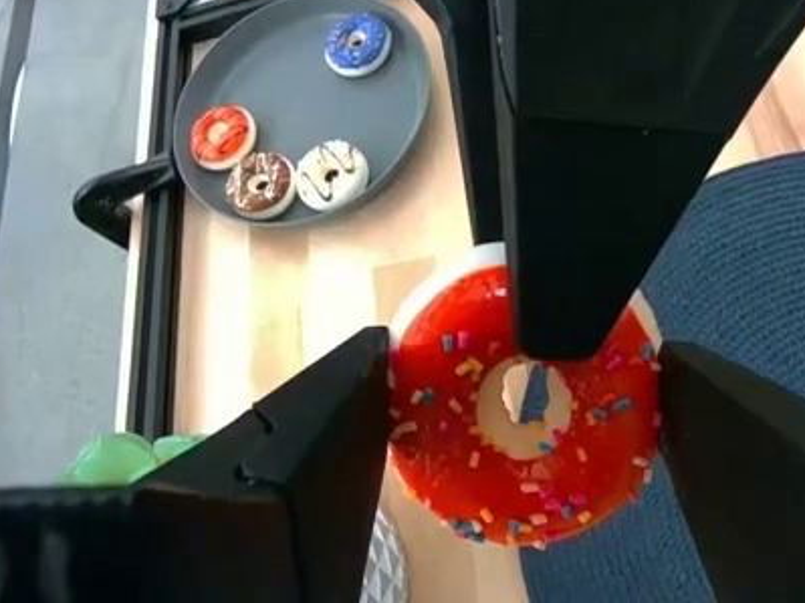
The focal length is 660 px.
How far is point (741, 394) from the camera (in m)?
0.08
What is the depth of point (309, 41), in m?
0.50
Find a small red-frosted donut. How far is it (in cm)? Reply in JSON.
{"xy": [519, 483], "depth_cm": 9.9}
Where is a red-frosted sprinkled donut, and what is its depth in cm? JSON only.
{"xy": [224, 132], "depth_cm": 47.0}
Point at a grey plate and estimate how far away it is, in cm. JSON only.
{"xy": [265, 71], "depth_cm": 49.9}
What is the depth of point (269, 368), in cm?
41.6
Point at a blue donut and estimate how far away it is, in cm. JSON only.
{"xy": [358, 41], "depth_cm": 47.7}
